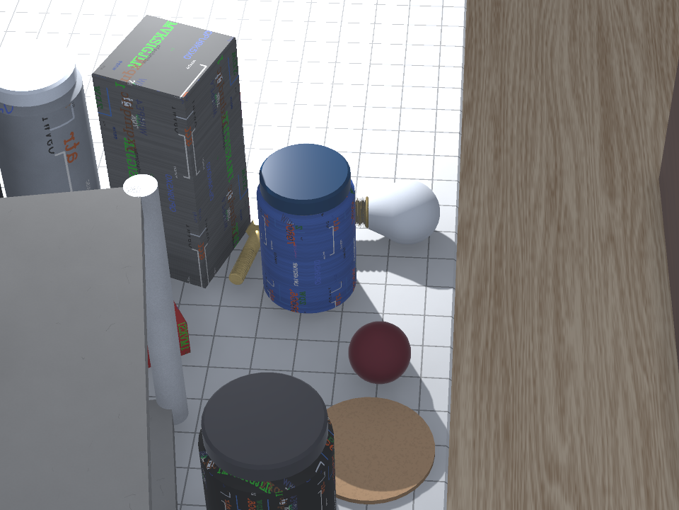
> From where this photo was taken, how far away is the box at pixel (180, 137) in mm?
about 1073 millimeters
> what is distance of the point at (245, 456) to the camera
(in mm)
about 891 millimeters
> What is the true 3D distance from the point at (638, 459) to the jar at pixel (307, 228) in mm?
about 943 millimeters
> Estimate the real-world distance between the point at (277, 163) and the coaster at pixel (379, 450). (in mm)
about 217 millimeters
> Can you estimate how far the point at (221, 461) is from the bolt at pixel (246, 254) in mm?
about 309 millimeters
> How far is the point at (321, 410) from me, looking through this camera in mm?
about 915 millimeters
